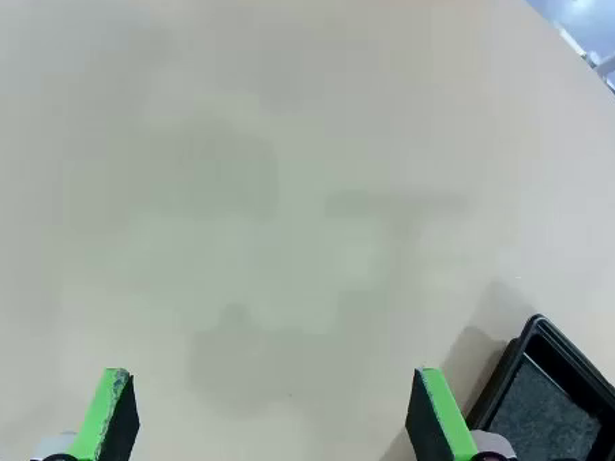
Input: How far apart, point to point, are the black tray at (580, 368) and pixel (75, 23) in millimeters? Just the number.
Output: 372
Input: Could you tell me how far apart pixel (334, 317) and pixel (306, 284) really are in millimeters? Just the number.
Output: 23
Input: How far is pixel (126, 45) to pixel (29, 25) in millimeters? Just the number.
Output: 64
